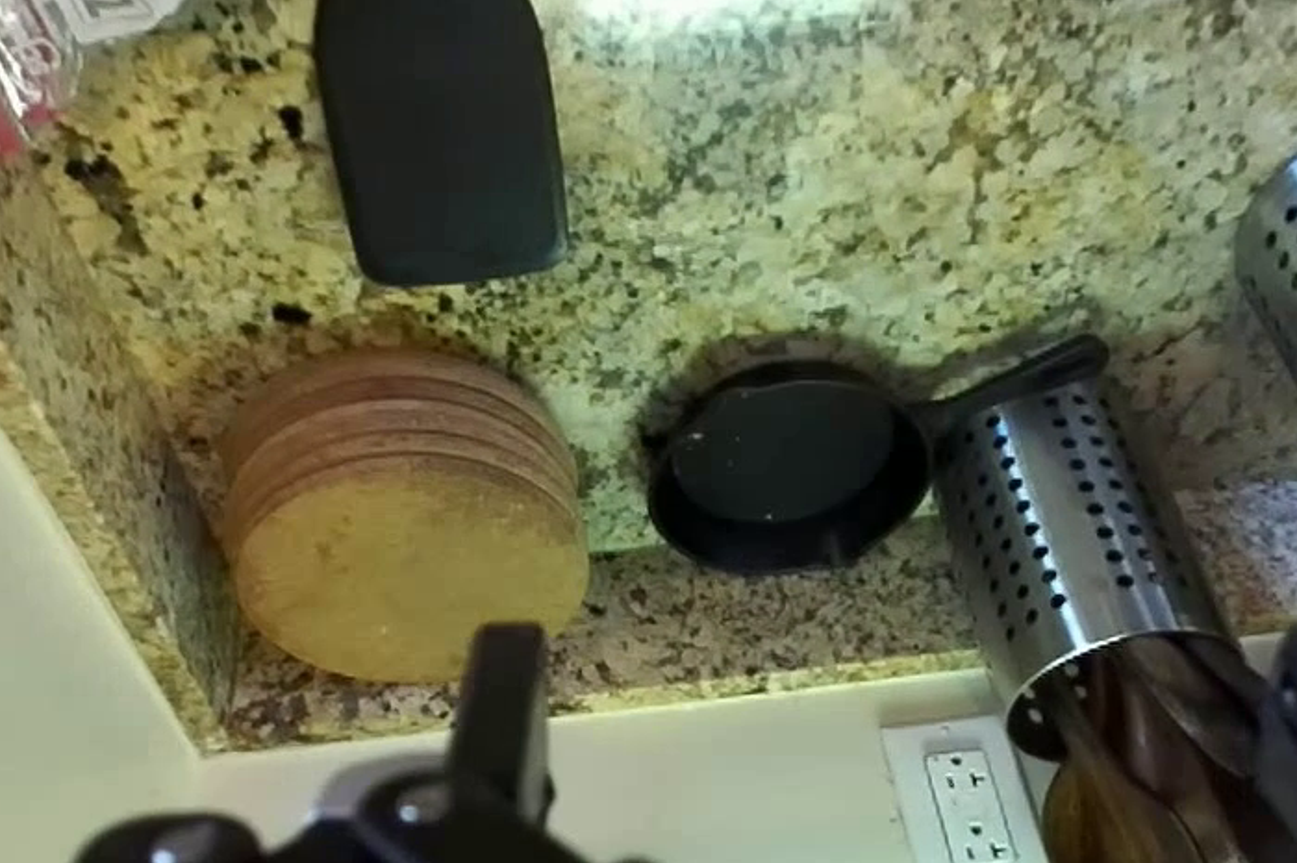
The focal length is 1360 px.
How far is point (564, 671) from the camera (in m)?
0.773
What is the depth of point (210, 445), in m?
0.707
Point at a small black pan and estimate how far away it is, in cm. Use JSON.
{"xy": [795, 454], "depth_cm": 73.8}
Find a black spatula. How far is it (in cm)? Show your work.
Position in the image: (425, 19)
Opposite edges: (322, 105), (547, 69)
Size in pixels = sqrt((547 - 322)**2 + (105 - 69)**2) = 228 px
Real size ~ 9.2 cm
Distance = focal length * real size / size in pixels = 1360 * 9.2 / 228 = 54.9 cm
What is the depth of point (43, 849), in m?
0.563
